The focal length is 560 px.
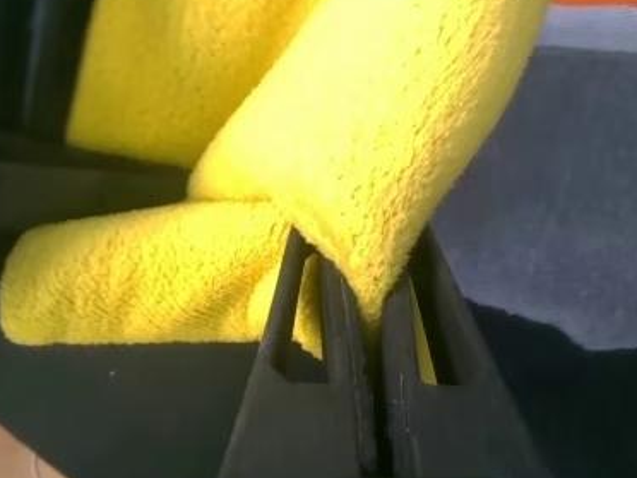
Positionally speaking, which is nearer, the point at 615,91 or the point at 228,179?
the point at 228,179

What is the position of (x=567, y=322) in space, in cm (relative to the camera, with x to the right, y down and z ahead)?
(10.8, 3.6, 24.2)

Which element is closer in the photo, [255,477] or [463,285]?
[255,477]

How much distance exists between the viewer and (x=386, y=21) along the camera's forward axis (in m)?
0.103

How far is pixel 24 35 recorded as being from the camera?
12.8cm

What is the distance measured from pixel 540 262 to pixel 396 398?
0.185 metres

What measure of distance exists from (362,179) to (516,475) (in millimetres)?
55

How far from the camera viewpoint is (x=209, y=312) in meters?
0.141

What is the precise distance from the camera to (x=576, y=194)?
0.244 metres

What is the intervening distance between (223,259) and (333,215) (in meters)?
0.039

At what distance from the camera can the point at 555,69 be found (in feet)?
0.816

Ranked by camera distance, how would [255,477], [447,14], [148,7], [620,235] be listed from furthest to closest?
[620,235] > [148,7] > [447,14] > [255,477]

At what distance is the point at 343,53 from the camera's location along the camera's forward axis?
0.109 m

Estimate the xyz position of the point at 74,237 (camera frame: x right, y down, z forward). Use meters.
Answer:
(-0.064, 0.000, 0.144)

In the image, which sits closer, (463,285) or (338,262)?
(338,262)

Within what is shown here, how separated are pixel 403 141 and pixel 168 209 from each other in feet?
0.224

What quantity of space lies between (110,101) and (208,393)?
8.63 inches

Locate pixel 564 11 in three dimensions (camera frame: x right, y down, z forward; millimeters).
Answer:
(110, -102, 248)

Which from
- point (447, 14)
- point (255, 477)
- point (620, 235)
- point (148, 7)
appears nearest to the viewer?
point (255, 477)

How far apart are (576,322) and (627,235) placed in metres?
0.043

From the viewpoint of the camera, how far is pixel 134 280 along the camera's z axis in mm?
139

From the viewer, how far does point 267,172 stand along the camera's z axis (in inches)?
4.91

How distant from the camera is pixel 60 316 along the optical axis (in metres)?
0.143
